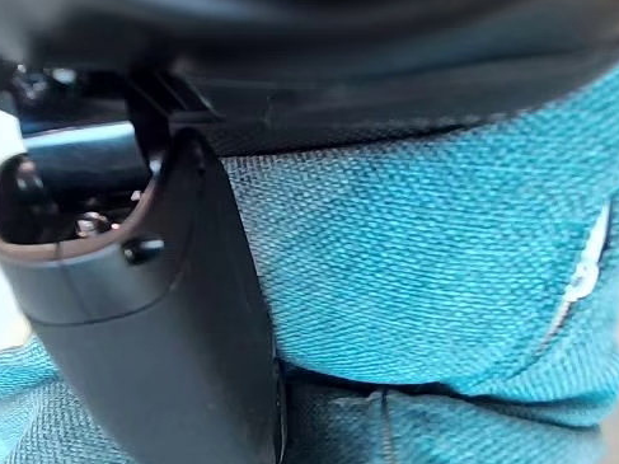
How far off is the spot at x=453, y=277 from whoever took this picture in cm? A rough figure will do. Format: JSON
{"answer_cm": 7}
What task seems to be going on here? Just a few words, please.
Handling or gripping some fabric
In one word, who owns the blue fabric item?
Unknown
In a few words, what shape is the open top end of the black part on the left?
Rounded, like a U
